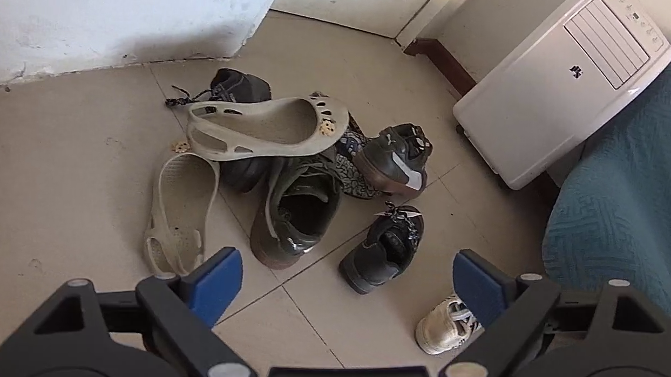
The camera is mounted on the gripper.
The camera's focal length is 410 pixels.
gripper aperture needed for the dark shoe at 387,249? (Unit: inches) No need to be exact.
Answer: 3 inches or so.
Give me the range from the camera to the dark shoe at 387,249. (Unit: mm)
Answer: Somewhere near 627 millimeters.
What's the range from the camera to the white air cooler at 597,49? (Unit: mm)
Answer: Depth: 930 millimeters.
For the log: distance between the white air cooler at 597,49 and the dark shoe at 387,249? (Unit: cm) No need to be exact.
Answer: ~82 centimeters
